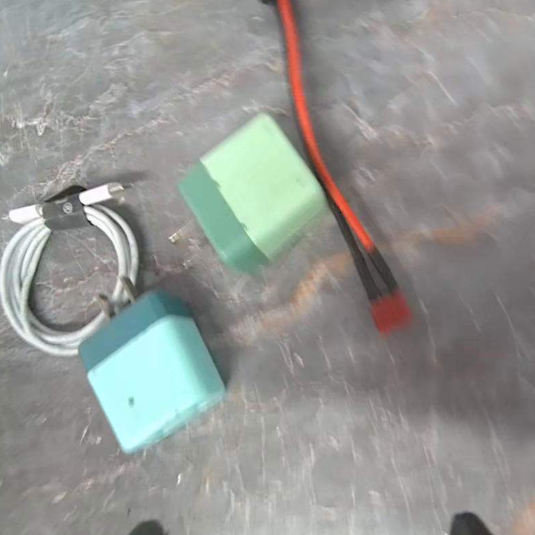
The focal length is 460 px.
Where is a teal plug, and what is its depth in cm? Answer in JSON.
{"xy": [155, 378], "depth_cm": 17.2}
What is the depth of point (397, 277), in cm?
18.2
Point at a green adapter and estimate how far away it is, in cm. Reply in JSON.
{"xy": [254, 196], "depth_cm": 17.3}
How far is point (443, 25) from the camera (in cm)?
19.3
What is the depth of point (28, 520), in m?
0.204
